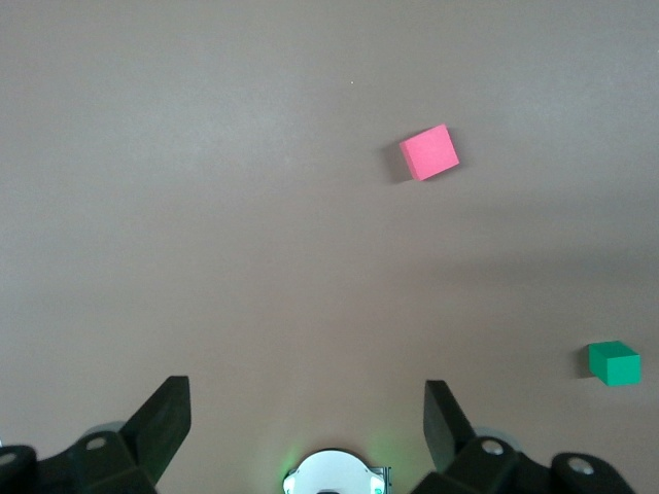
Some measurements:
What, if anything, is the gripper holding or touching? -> The gripper isn't holding or touching any object.
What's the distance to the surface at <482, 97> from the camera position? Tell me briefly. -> The camera is 58.7 centimeters from the surface at <482, 97>.
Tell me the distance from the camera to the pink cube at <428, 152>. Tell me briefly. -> The pink cube at <428, 152> sits about 55.4 centimeters away.
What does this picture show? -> Two small coloured cubes, one pink and one green, sit on a plain greyish surface in view of a robot gripper.
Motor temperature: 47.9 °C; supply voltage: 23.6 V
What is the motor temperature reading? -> 47.9 °C
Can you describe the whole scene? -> A plain grey-beige surface fills most of the view, with a pink cube in the upper right and a green cube near the right edge. Two black gripper fingers reach in from the bottom corners. Between them, at the bottom edge, is a rounded white object with a greenish glow around it.
